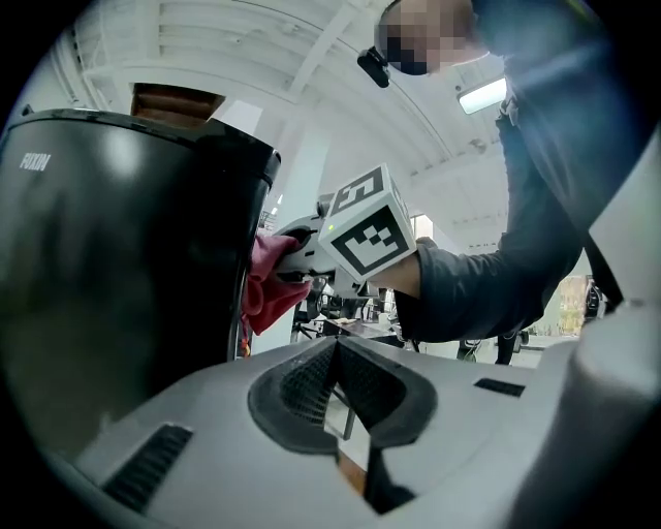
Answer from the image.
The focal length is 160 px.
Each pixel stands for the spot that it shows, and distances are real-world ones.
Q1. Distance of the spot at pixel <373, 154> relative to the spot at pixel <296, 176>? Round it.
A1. 117 centimeters.

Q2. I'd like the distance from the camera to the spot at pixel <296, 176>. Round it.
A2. 103 centimeters.

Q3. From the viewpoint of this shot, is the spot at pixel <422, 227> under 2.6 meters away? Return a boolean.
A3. False

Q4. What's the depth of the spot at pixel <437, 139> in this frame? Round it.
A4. 134 centimeters.

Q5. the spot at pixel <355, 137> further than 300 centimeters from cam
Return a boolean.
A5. False

